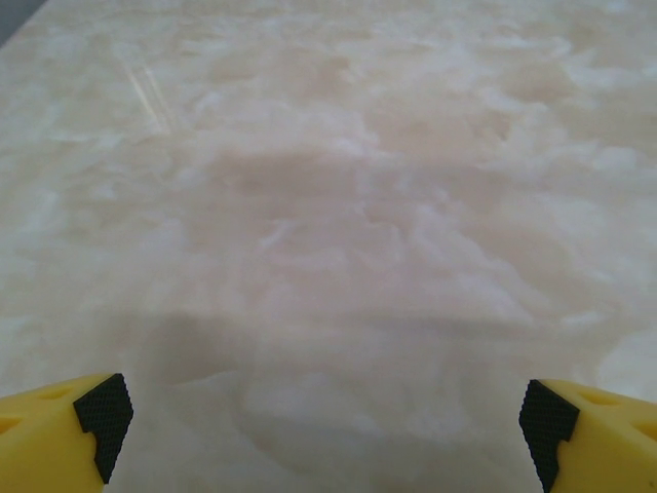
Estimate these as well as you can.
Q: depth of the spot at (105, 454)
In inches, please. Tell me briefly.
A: From the lens, the spot at (105, 454) is about 3 in away.
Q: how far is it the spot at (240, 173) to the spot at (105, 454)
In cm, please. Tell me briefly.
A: The spot at (240, 173) and the spot at (105, 454) sit about 14 cm from each other.
